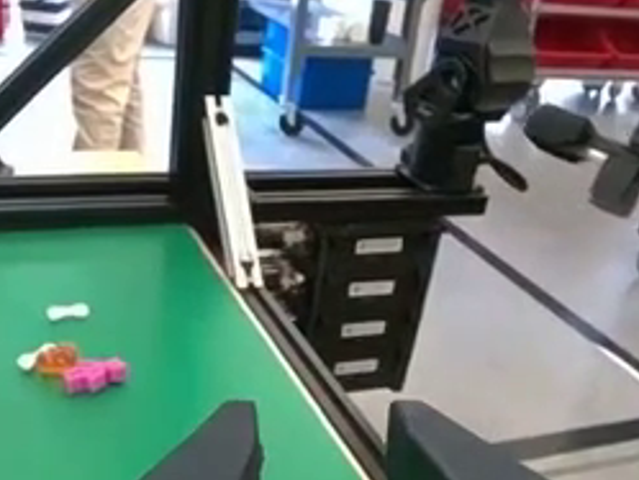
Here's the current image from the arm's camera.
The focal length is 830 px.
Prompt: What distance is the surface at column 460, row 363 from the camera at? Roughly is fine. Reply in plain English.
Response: Depth: 225 cm.

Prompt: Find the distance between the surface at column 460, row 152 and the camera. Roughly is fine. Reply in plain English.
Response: Approximately 76 cm.

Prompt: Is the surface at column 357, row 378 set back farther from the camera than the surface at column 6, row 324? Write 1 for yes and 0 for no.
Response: 1

